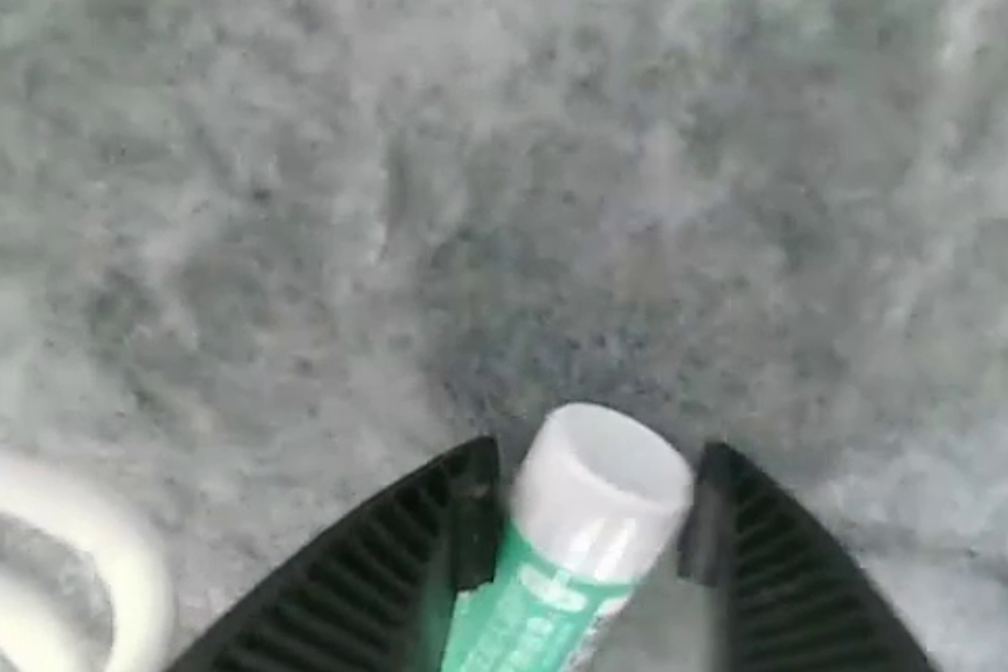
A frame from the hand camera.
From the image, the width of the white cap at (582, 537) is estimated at 2.2 cm.
